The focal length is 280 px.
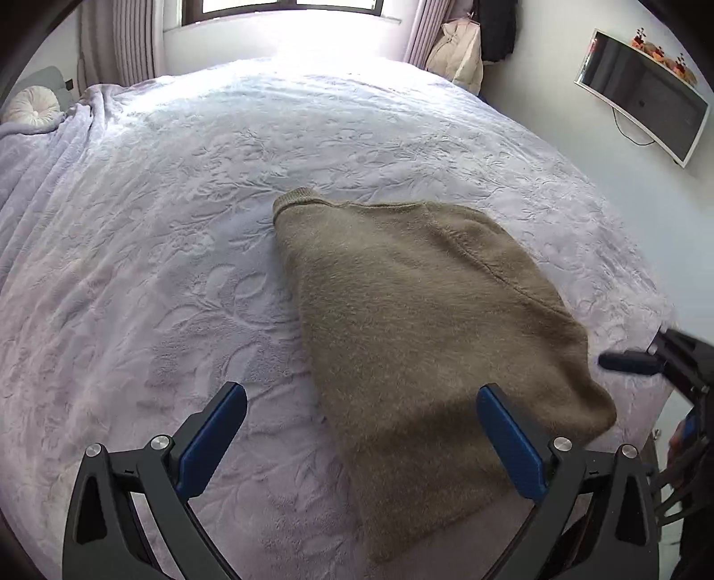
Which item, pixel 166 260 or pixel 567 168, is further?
pixel 567 168

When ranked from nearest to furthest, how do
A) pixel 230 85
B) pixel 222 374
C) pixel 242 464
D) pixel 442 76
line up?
pixel 242 464 → pixel 222 374 → pixel 230 85 → pixel 442 76

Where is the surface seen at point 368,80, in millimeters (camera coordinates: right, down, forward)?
(31, -695, 645)

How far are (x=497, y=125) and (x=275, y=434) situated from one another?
2.630 ft

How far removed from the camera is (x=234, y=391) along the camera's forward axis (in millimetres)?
98

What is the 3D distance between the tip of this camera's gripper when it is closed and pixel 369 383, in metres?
0.01

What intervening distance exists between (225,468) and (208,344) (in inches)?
3.59

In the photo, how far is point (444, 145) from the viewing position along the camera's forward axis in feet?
1.35

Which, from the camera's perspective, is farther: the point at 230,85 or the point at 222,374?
the point at 230,85

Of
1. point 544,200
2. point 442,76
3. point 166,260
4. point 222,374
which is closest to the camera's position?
point 222,374

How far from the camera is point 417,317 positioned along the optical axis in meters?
0.16

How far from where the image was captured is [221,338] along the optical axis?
0.19 metres

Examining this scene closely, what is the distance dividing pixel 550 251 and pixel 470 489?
0.31 m

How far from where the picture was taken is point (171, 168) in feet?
1.01

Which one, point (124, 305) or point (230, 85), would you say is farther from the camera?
point (230, 85)

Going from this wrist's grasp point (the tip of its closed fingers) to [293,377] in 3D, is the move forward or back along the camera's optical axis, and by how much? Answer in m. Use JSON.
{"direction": "forward", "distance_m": 0.045}

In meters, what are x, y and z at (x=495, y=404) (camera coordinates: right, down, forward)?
(0.052, 0.038, 0.091)

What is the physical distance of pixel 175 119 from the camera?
1.395 ft

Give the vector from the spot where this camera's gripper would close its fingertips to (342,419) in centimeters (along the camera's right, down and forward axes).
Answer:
(-0.8, 2.7, 0.8)

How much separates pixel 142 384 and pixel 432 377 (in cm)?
19.7

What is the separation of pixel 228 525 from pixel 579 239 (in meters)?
0.52

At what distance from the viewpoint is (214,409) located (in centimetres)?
8.4

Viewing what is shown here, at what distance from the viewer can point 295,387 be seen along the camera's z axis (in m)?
0.17

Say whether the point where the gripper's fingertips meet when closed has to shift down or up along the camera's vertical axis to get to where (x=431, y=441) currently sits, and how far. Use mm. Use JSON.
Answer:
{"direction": "down", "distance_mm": 34}

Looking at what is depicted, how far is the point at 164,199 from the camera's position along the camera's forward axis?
271 mm

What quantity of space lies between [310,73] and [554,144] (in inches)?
54.45

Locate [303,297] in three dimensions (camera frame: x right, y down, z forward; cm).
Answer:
(-3.8, -0.5, 18.4)
